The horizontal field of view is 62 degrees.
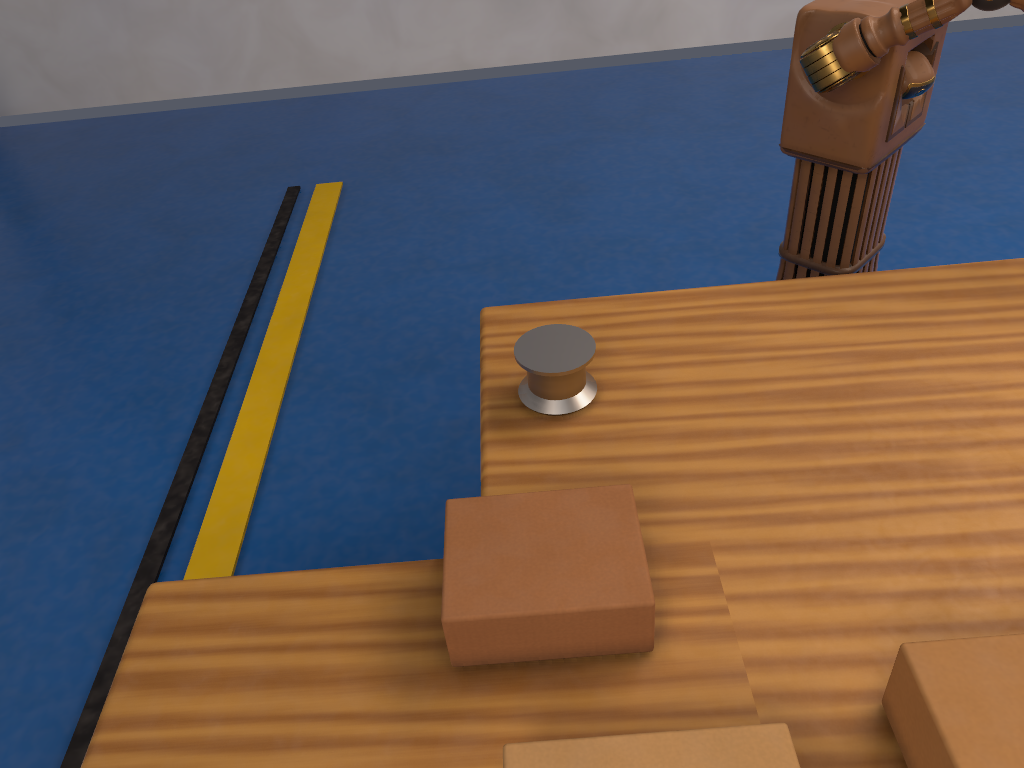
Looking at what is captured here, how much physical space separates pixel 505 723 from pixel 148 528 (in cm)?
171.6

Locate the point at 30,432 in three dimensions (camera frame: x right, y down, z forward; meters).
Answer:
(-1.620, 0.163, 2.865)

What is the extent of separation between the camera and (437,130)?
181.45 inches

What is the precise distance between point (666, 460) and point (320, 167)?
3.398m

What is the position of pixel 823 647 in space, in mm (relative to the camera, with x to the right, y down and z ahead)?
(420, 356, 1150)

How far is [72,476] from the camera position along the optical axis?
8.767ft

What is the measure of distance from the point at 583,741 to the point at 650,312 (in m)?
1.015

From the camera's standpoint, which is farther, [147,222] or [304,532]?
[147,222]

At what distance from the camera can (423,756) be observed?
1079 millimetres

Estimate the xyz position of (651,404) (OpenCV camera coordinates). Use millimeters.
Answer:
(257, 38, 1569)

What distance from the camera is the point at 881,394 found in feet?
5.037

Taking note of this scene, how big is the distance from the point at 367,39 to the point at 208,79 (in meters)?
1.040

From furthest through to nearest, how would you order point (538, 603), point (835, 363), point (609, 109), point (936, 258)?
point (609, 109)
point (936, 258)
point (835, 363)
point (538, 603)

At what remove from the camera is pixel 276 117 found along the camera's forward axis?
4977mm

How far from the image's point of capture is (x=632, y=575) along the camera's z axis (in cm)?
113.5

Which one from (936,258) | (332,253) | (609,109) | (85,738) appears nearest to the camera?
(85,738)

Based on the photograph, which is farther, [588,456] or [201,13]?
[201,13]

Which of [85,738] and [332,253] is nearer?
[85,738]

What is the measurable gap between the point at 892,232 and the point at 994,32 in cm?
258.9

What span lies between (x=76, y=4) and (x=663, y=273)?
4.031 m

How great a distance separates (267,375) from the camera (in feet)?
9.761

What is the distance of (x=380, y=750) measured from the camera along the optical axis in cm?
109.1

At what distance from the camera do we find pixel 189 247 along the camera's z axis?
3.804 m
